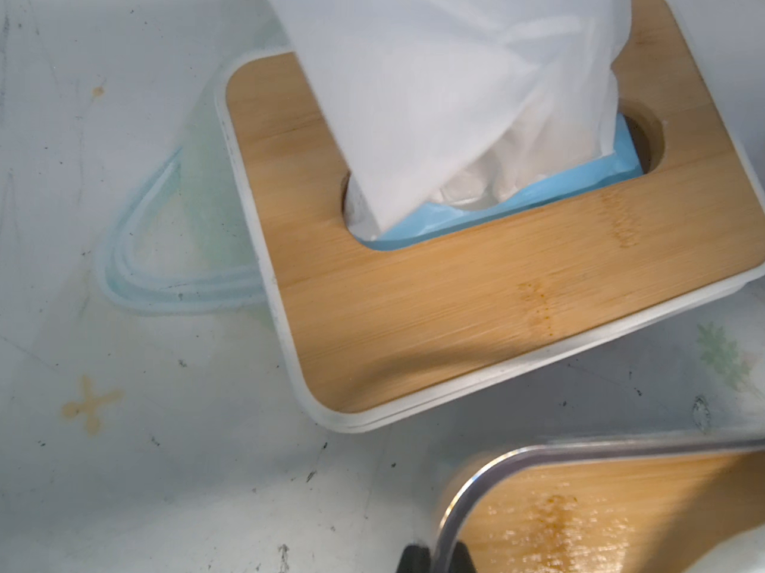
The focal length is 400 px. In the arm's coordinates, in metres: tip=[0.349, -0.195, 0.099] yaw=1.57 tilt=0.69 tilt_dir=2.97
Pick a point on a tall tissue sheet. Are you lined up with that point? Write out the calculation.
Tall tissue sheet: at (458, 43)
Going straight down, the gripper lands at: (409, 485)
Offset right in the picture ≈ -0.004 m
Offset up in the picture ≈ 0.083 m
Picture right, in the arm's axes = (cos(yaw), sin(yaw)) = (cos(1.57), sin(1.57)) = (0.001, 1.000)
Picture up, in the arm's axes = (-sin(yaw), cos(yaw)) = (-1.000, 0.001)
Move = offset right · picture right + offset up · picture up = -0.004 · (0.001, 1.000) + 0.083 · (-1.000, 0.001) = (-0.083, -0.004) m
Goal = tip + move = (0.349, -0.195) + (-0.083, -0.004) = (0.266, -0.199) m
Distance to move = √((-0.083)² + (-0.004)²) = 0.083 m
Lined up (within 0.02 m)? 0.083 ≥ 0.02, so no
